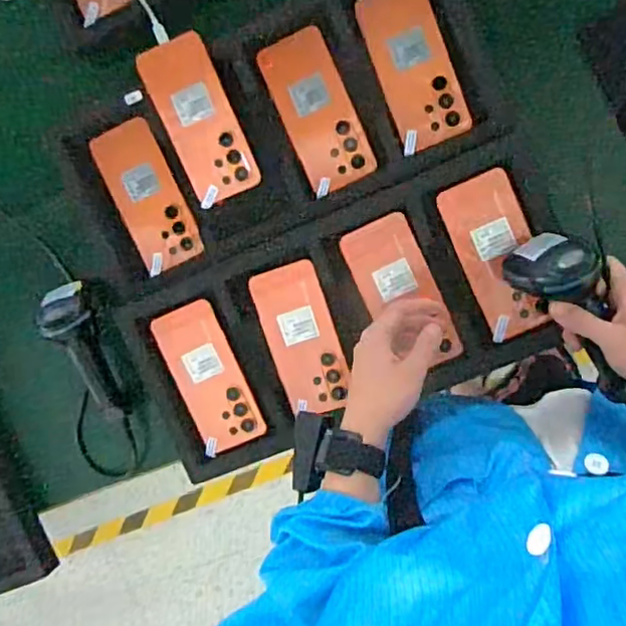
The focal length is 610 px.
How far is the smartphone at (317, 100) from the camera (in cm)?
68.6
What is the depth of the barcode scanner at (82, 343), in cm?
74.5
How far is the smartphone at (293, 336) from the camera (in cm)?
69.3
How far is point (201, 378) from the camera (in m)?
0.70
